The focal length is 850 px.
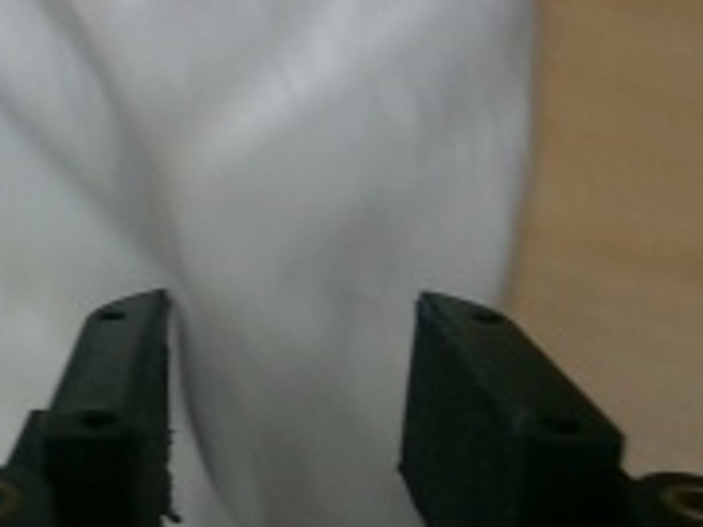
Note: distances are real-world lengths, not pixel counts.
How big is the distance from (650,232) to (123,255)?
0.303 ft

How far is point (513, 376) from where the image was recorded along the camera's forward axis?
3.34 inches

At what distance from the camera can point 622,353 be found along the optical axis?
14.8 centimetres

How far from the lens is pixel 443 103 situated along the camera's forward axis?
161 mm

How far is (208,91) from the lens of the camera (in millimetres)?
163

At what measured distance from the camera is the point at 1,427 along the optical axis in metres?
0.119

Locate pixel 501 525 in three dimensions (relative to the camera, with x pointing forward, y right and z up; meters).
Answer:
(0.078, 0.013, -0.023)

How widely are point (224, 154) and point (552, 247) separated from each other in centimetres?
6.0

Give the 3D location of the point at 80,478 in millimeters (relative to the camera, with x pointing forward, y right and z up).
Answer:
(69, -23, -18)

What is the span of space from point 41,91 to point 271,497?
0.310 ft

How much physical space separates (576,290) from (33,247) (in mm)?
92

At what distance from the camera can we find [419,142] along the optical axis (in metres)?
0.154

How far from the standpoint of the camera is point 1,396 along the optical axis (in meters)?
0.122

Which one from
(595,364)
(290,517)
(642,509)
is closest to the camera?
(642,509)

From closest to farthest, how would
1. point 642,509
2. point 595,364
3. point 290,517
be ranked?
point 642,509
point 290,517
point 595,364

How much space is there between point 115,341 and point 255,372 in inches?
1.46

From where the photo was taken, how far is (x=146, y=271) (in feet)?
0.427

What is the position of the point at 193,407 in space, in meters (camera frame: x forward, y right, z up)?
(0.114, -0.022, -0.020)

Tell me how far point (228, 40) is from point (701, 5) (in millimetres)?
97

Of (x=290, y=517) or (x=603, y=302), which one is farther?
(x=603, y=302)

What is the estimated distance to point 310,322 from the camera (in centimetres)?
12.8

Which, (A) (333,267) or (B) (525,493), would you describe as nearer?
(B) (525,493)

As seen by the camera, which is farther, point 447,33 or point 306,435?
point 447,33
